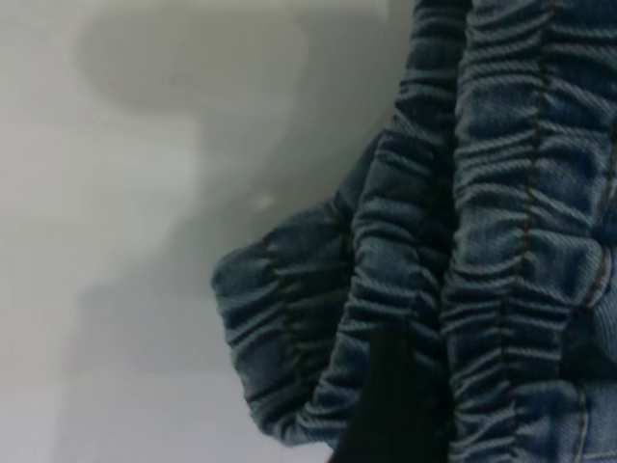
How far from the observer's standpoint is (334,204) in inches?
6.24

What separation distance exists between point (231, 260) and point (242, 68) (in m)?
0.060

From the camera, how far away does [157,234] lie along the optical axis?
0.180 m

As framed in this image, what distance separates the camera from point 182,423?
0.193 meters

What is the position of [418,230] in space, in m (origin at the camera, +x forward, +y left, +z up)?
(0.138, -0.024, 0.002)

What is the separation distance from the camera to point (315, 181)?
185 mm

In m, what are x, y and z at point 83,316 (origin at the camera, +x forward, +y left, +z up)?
(0.181, 0.070, -0.024)

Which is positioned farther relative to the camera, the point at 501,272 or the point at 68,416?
the point at 68,416

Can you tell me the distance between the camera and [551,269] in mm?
119

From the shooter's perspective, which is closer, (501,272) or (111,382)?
(501,272)

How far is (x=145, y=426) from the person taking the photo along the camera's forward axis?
19.1cm

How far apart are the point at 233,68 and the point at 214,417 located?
111 millimetres

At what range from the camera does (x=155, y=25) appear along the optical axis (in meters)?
0.170

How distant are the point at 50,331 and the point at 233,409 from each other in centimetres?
6.2

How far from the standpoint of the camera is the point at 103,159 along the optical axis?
0.570 ft

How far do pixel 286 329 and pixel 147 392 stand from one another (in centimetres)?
6.5

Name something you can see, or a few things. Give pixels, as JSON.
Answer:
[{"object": "elastic waistband", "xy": [502, 241]}]
